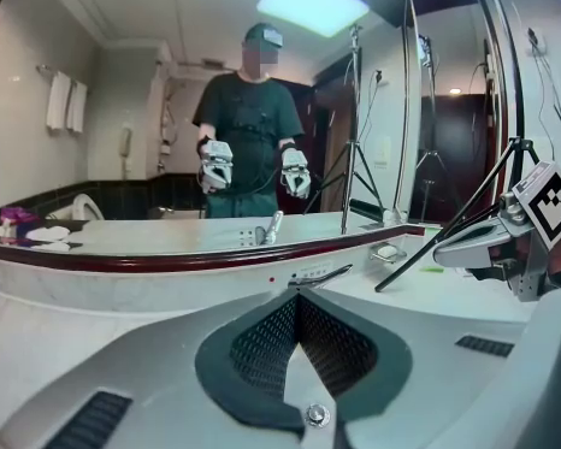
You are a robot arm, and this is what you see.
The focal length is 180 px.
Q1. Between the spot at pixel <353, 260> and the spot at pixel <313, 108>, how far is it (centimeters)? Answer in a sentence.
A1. Going straight from the spot at pixel <313, 108> to the spot at pixel <353, 260> covers 172.7 centimeters.

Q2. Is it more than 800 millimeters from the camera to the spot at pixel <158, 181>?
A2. yes

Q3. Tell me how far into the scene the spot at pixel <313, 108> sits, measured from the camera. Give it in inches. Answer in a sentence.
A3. Along the camera's viewing axis, the spot at pixel <313, 108> is 63.6 inches out.

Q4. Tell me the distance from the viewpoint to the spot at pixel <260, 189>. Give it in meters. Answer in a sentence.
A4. The depth of the spot at pixel <260, 189> is 0.938 meters.

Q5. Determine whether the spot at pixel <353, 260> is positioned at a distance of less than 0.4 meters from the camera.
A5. no

